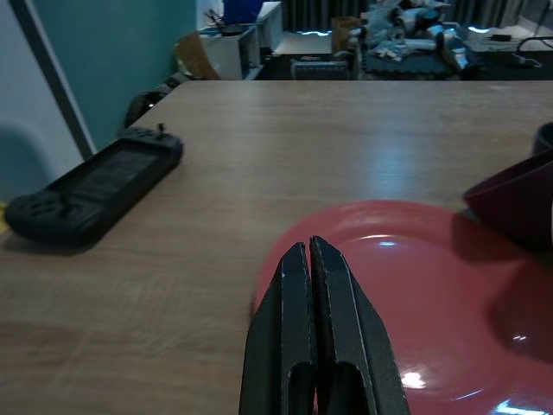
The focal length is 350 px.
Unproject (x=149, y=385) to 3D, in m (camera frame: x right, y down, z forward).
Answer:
(-0.087, 0.117, 0.235)

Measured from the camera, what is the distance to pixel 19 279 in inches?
12.64

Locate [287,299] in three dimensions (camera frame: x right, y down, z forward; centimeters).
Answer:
(0.2, 2.0, 7.8)

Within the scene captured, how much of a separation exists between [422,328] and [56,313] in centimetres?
28.4

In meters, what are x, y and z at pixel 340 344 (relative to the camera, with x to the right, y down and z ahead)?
(0.012, 0.026, 0.068)

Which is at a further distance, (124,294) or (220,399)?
(124,294)

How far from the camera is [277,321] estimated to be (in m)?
0.075

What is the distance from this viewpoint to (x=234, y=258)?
32.5 cm

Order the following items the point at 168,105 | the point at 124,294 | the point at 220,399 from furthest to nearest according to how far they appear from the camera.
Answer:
the point at 168,105 → the point at 124,294 → the point at 220,399

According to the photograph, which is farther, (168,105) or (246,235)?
(168,105)

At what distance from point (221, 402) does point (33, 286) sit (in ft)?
0.685

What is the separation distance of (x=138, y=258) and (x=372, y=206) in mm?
229

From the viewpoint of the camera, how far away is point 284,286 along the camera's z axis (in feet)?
0.269

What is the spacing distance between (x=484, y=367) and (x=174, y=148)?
15.64 inches

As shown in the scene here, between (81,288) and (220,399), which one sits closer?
(220,399)

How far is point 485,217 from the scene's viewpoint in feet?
0.972

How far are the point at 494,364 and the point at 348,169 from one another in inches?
10.50

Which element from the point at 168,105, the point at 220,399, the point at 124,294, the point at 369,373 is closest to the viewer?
the point at 369,373

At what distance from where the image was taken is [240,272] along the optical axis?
311 mm

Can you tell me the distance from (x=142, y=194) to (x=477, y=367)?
14.50 inches

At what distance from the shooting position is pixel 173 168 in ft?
1.557

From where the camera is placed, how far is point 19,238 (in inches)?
14.60

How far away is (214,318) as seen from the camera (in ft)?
0.896
